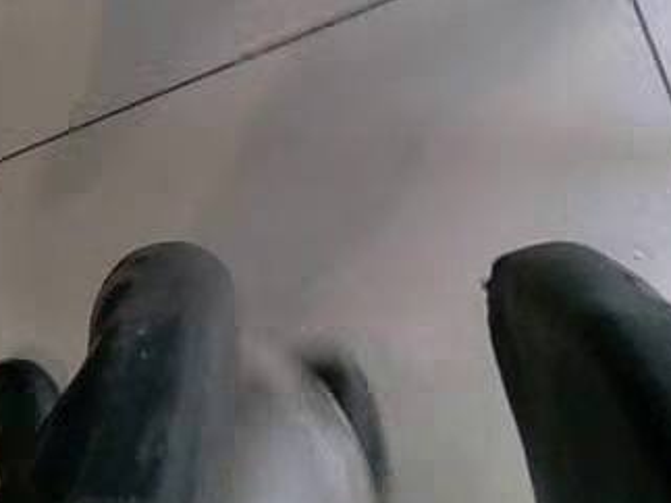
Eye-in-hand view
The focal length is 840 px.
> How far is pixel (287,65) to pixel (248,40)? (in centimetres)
about 3.5 centimetres
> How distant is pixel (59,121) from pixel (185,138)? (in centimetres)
about 9.9 centimetres
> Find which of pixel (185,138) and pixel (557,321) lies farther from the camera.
pixel (185,138)
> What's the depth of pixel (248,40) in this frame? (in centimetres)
about 60.2 centimetres
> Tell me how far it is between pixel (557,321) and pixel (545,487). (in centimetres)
about 1.7 centimetres
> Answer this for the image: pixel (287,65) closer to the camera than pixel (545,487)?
no
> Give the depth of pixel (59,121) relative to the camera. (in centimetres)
about 60.7 centimetres
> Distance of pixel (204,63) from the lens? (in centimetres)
about 60.4 centimetres
